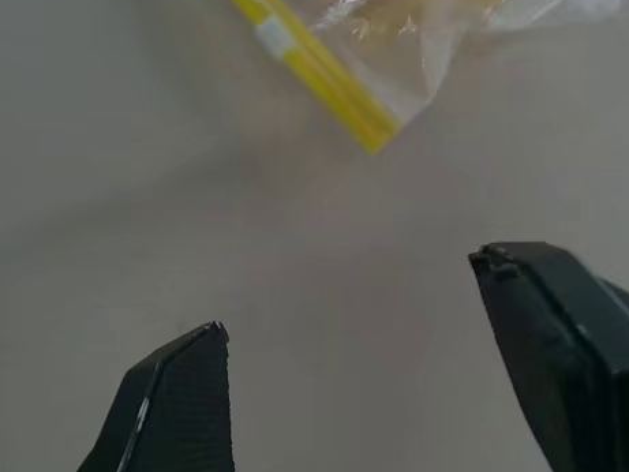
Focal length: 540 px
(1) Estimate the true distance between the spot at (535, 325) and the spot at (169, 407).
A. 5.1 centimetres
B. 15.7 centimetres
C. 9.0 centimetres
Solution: A. 5.1 centimetres
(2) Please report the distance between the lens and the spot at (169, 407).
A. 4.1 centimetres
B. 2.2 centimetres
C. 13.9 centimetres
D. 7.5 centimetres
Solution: D. 7.5 centimetres
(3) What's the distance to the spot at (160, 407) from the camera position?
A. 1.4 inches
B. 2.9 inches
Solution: B. 2.9 inches
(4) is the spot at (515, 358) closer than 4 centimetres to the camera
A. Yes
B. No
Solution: B. No
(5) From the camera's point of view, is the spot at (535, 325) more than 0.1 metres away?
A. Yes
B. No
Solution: B. No
